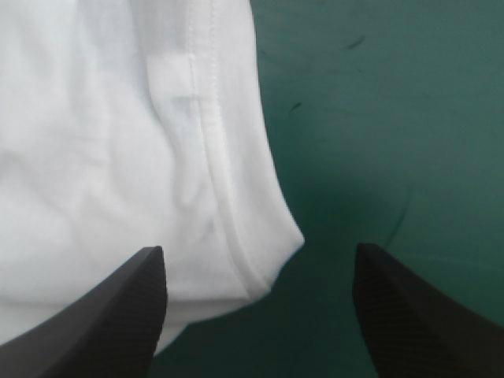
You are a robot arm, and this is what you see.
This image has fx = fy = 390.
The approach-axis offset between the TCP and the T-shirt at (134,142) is 4.0 cm.
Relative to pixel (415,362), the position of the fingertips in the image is higher.
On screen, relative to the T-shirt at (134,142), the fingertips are lower.
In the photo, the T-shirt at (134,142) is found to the left of the gripper.
